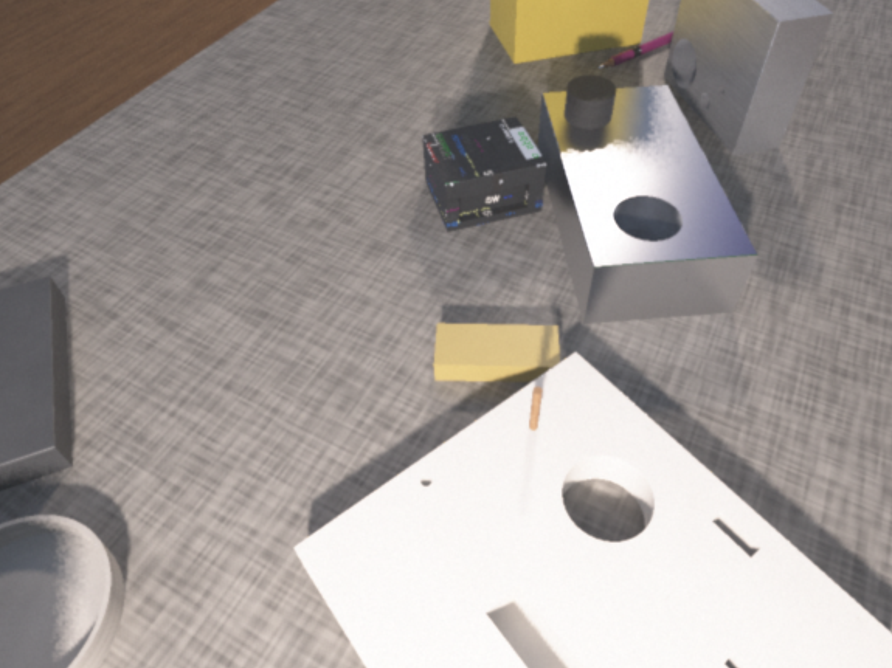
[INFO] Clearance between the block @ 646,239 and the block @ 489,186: 7 millimeters
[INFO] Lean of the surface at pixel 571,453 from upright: 89 deg
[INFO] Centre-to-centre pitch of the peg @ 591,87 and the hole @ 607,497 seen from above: 239 millimeters
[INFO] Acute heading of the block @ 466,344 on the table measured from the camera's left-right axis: 3 deg
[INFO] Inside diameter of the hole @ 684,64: 35 millimeters
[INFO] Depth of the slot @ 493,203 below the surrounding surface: 6 millimeters
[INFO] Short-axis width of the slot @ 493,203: 19 millimeters
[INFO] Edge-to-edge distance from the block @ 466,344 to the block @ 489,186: 83 millimeters
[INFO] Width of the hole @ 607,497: 38 millimeters
